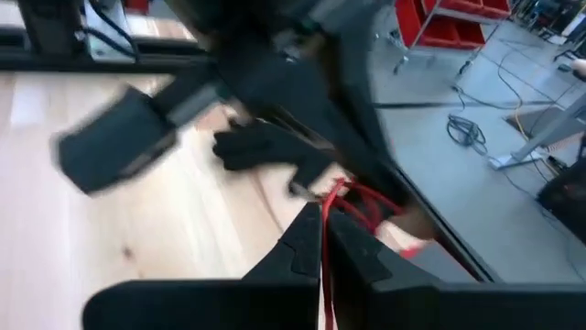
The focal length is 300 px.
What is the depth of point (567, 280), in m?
1.522
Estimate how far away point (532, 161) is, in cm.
235.1
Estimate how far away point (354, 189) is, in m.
0.140
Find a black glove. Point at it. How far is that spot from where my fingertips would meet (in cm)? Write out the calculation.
Where the fingertips would meet: at (323, 217), depth: about 10.9 cm
Black glove: at (251, 146), depth: about 35.6 cm
Forward = object depth - fingertip depth = 35.6 - 10.9 = 24.7 cm
Right of the fingertips: about -6.2 cm
Down from the fingertips: about -4.3 cm
Total distance = sqrt(forward^2 + right^2 + down^2) = sqrt(24.7^2 + (-6.2)^2 + (-4.3)^2) = 25.8 cm
